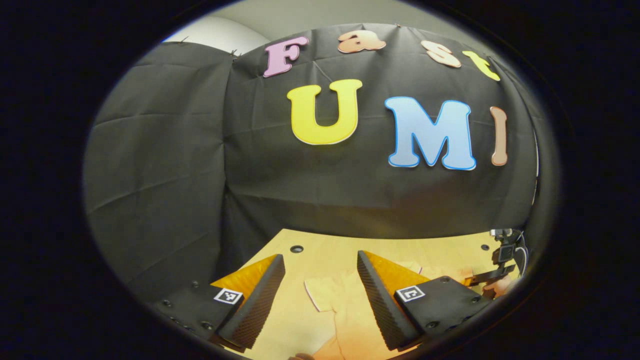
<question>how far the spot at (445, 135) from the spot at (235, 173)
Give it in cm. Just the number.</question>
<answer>115.2</answer>
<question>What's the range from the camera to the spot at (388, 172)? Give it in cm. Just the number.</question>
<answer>61.0</answer>
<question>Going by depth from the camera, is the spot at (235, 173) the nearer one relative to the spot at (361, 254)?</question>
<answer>no</answer>
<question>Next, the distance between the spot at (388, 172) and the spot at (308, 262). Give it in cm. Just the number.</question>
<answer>51.4</answer>
